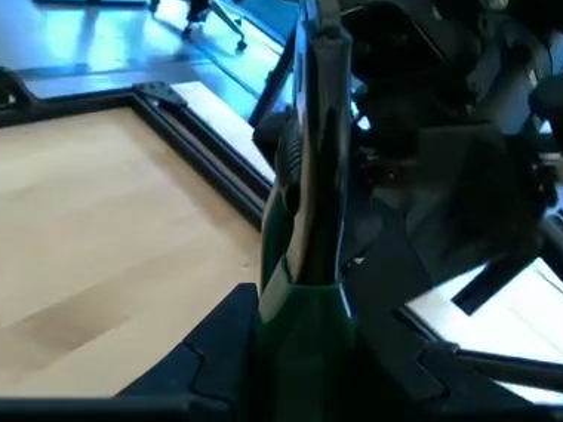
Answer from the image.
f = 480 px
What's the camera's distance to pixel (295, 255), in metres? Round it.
0.08 m
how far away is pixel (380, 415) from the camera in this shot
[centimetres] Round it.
7 cm
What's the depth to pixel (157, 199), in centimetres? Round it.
57 cm
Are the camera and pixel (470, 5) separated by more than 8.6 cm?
yep
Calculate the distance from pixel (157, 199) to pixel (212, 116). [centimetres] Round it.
23 cm
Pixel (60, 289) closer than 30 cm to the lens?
nope
